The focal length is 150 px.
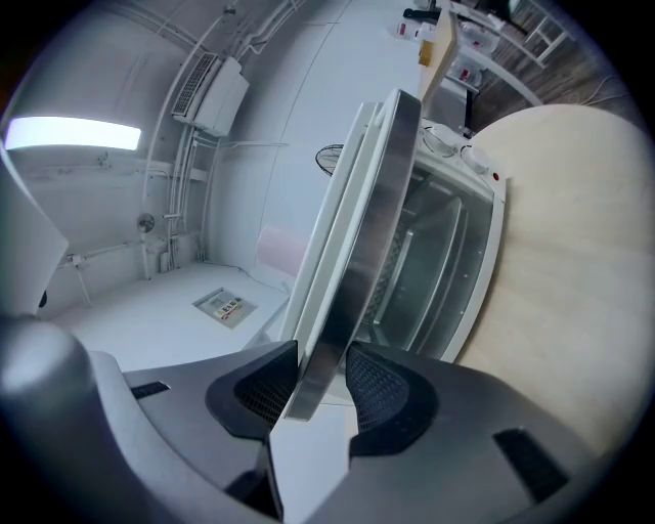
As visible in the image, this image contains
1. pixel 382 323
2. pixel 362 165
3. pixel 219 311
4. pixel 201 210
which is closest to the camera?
pixel 362 165

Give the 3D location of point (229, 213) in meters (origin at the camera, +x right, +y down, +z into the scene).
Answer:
(-1.318, -0.723, 1.880)

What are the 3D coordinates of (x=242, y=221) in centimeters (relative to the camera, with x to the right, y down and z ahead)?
(-111.2, -59.0, 188.1)

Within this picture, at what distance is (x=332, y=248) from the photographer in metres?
0.174

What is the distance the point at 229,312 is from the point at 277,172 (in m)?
1.644

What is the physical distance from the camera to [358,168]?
6.32 inches

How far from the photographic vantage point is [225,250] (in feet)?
6.678

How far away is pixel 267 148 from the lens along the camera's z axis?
1.573m

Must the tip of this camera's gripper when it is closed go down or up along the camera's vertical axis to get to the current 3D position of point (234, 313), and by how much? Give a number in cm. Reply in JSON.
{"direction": "down", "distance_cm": 42.5}

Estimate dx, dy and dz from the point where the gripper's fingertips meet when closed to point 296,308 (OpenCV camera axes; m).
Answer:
(-0.029, 0.000, 0.080)

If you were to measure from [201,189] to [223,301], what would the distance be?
5.404 feet

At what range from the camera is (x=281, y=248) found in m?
0.234

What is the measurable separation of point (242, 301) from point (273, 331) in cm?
52.6

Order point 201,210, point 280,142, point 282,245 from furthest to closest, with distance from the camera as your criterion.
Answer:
1. point 201,210
2. point 280,142
3. point 282,245

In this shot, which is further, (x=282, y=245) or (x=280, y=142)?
(x=280, y=142)

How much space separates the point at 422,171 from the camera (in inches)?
7.01

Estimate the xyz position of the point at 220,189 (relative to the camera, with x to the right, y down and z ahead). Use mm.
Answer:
(-1476, -1071, 1810)

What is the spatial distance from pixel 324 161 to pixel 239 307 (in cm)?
179.5

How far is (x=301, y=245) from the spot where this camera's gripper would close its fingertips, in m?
0.154

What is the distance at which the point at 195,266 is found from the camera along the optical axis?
1817 mm

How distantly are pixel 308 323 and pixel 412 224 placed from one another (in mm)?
342

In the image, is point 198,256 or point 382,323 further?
point 198,256

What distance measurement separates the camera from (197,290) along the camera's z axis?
1.431 meters

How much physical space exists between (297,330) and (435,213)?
316mm

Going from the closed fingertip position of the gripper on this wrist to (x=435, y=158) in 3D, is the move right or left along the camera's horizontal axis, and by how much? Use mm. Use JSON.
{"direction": "right", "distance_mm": 152}

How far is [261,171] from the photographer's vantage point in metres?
1.662

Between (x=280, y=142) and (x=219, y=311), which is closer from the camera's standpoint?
(x=219, y=311)
